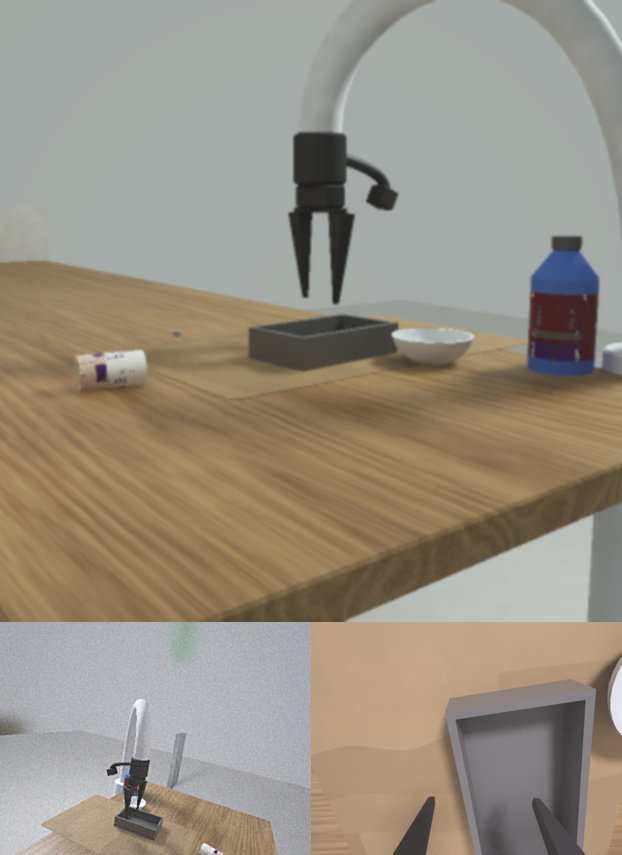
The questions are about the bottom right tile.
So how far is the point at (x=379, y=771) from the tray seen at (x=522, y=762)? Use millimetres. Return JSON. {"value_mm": 127}
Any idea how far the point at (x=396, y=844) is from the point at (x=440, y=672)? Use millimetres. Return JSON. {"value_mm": 187}
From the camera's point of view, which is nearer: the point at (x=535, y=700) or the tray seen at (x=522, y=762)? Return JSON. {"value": "point at (x=535, y=700)"}
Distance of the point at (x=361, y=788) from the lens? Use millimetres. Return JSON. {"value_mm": 203}
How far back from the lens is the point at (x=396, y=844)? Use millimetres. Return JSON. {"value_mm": 233}
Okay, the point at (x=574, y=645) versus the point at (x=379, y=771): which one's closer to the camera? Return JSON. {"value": "point at (x=574, y=645)"}
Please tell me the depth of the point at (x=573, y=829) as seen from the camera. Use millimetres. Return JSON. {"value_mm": 183}
